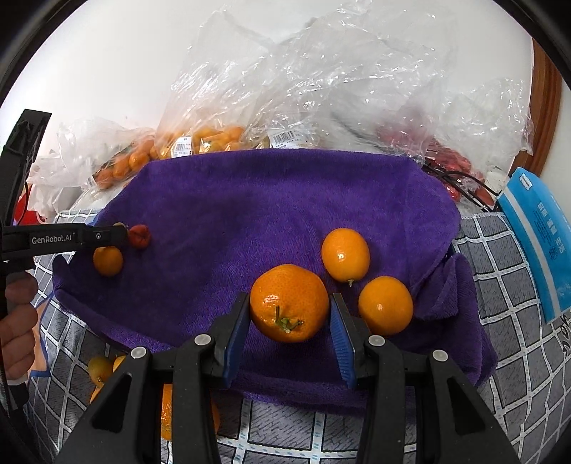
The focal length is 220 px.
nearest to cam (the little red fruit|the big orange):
big orange
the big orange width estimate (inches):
1.6
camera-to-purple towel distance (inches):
7.8
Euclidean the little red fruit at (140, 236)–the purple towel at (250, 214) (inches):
4.3
